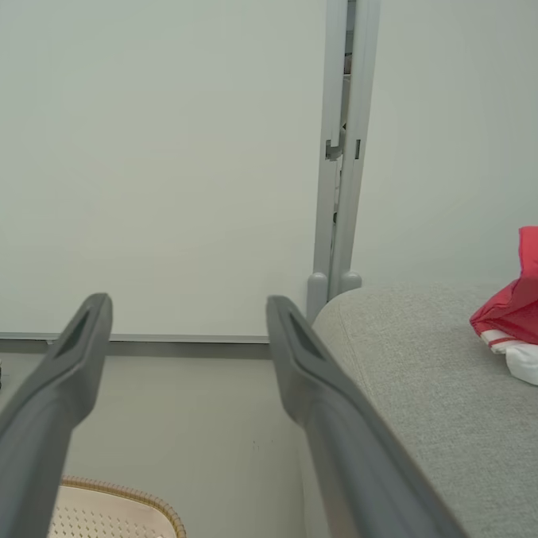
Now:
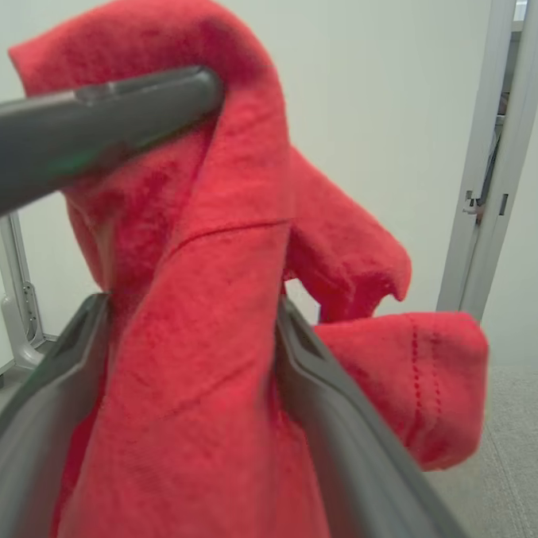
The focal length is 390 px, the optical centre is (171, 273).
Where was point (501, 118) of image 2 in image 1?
[347, 76]
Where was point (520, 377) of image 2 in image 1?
[373, 291]
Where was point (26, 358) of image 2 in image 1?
out of view
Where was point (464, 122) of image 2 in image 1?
[317, 78]
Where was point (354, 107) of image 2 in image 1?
[222, 69]
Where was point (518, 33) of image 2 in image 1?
out of view
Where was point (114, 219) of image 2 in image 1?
moved
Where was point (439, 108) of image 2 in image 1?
[295, 66]
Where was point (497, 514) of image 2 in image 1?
hidden
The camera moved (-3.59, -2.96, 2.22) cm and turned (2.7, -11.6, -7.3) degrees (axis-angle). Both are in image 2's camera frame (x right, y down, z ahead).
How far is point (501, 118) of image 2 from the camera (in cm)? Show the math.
In image 1: (347, 76)
Lens distortion: too large to triangulate
Estimated depth ≈ 58.0 cm
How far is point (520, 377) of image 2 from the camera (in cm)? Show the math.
In image 1: (373, 291)
Lens distortion: too large to triangulate
Estimated depth ≈ 42.1 cm
